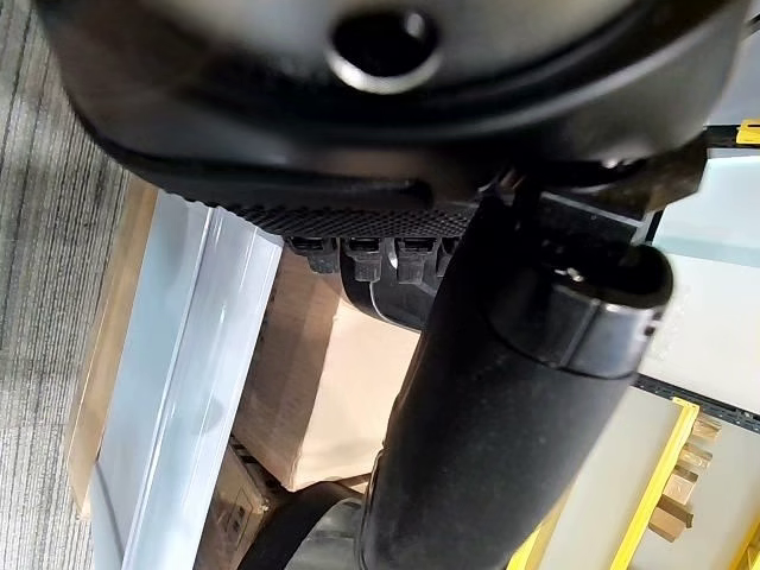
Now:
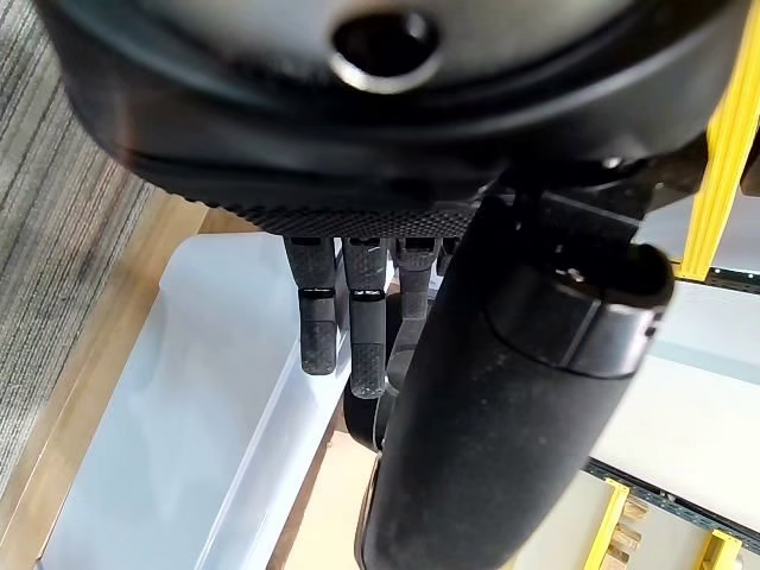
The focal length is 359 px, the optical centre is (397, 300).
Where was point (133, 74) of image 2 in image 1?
on the gripper
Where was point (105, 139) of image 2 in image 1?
on the gripper
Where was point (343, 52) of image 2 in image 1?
on the gripper
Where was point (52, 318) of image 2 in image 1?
[80, 245]
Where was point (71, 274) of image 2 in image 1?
[88, 198]
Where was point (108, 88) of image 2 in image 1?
on the gripper
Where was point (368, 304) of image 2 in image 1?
moved
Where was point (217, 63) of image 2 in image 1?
on the gripper
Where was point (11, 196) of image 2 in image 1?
[13, 120]
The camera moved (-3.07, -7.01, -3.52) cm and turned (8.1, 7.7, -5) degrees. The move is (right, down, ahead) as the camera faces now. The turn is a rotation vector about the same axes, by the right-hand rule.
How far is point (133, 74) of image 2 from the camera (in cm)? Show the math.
Same point in image 1: it moves with the camera, so can't triangulate
Depth ≈ 4.3 cm
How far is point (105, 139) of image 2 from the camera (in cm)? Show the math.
Same point in image 1: it moves with the camera, so can't triangulate
Depth ≈ 5.3 cm
